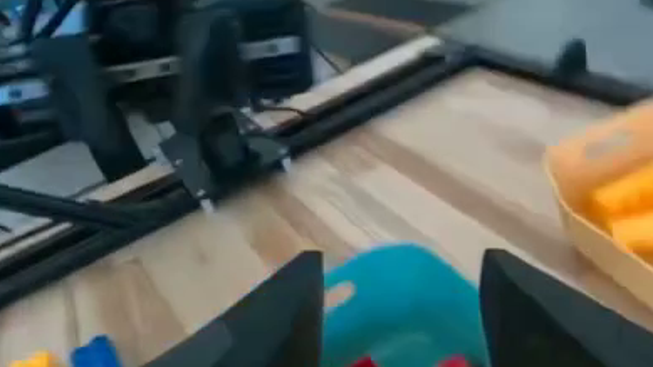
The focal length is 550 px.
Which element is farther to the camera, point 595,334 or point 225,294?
point 225,294

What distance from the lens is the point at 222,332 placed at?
0.071m

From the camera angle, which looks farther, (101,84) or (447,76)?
(447,76)

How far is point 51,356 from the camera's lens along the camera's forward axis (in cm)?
47.5

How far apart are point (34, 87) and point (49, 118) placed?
19 millimetres

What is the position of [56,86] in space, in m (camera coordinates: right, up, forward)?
(-0.147, 0.053, 0.302)

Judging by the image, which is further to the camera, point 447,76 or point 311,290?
point 447,76

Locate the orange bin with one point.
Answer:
(596, 220)

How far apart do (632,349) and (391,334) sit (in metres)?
0.336

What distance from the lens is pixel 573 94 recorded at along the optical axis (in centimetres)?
61.7

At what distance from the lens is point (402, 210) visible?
1.748 ft

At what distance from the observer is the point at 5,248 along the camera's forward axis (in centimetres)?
65.9

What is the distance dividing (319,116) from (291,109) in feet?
0.206

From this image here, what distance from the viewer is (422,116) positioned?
0.680 m

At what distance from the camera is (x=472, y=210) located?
1.646 ft

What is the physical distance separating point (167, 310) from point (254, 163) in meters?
0.210

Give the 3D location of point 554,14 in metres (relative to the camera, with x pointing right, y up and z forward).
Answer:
(1.285, 0.953, 2.987)

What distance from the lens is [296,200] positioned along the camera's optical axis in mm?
603
